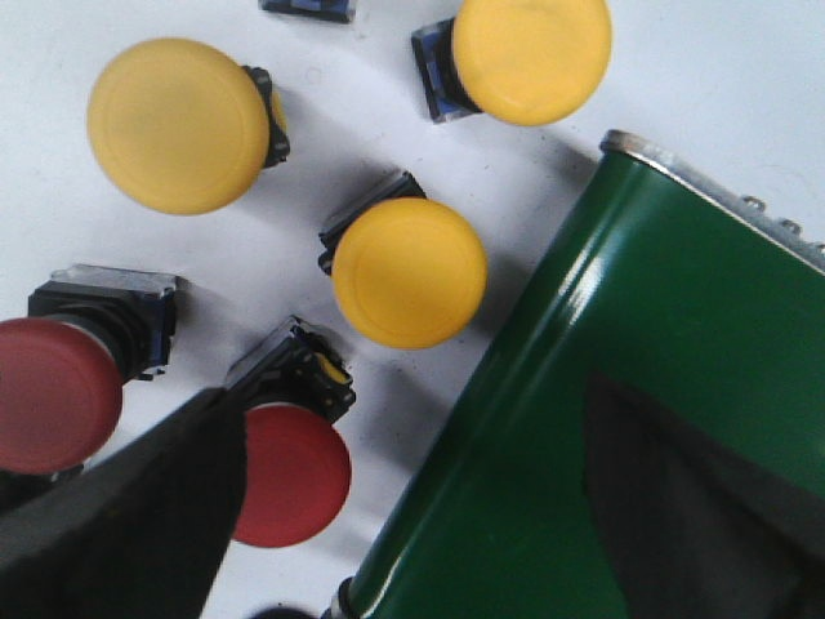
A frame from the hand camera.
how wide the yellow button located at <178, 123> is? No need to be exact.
38 mm.
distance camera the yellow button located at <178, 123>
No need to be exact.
140 mm.
